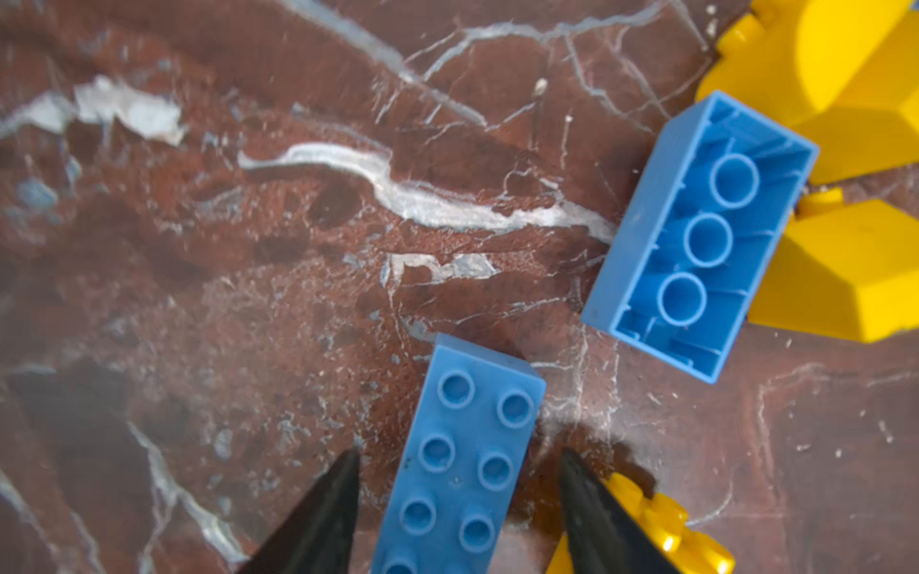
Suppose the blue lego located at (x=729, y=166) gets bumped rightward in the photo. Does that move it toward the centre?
No
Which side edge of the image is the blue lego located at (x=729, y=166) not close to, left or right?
Left
